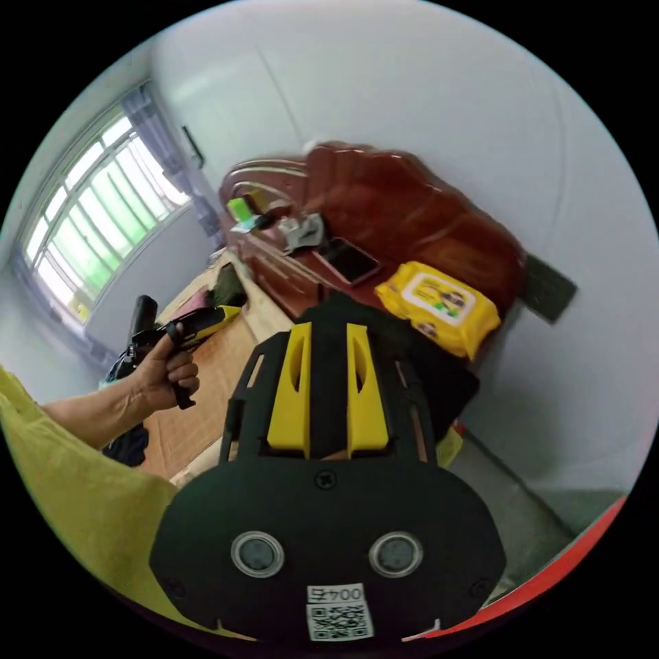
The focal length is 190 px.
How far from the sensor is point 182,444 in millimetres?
733

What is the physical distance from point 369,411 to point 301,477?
0.04 meters

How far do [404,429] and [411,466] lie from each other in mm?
18

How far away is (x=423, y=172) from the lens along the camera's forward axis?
0.761 ft

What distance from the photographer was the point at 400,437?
6.1 centimetres

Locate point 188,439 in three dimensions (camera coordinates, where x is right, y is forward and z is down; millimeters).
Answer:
(-740, 743, 539)

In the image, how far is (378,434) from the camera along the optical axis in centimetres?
6.3

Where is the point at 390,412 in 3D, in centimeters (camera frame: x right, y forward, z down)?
(2.3, 6.9, 3.0)

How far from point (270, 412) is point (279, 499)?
0.111 ft

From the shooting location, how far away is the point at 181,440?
749 mm

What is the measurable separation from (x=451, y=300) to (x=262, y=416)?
1.042 ft

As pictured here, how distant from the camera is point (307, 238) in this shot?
1.764 ft

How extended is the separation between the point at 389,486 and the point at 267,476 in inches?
1.37

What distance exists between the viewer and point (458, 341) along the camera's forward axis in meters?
0.25

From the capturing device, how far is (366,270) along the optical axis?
16.42 inches

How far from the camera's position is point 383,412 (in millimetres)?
70

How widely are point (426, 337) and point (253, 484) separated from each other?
0.28 meters

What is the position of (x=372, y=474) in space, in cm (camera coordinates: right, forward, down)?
(1.2, 4.5, 4.0)
